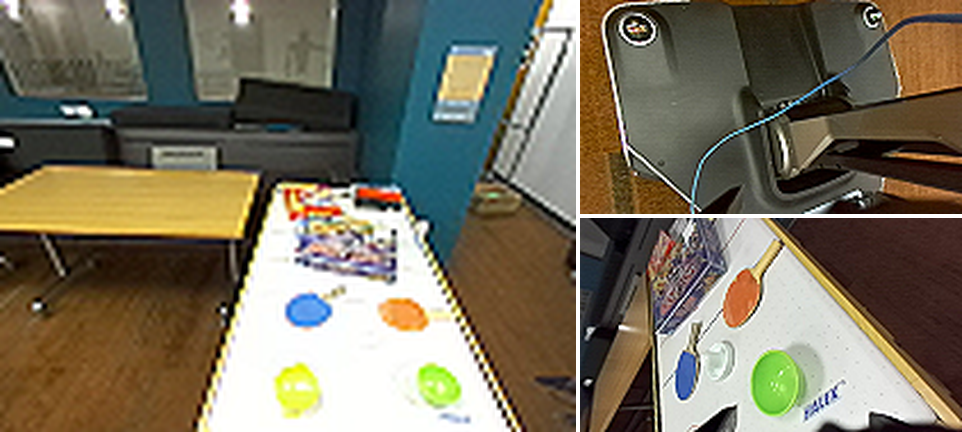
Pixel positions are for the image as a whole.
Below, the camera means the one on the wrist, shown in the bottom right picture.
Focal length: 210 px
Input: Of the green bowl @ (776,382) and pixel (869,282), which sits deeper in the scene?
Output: My answer is pixel (869,282).
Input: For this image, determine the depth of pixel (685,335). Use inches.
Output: About 30.0 inches.
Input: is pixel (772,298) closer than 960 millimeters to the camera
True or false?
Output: true
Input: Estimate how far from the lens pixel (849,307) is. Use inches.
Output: I'd say 12.4 inches.
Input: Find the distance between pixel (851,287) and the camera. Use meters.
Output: I'd estimate 1.169 meters.
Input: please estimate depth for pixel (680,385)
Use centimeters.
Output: Somewhere near 67.8 centimeters.
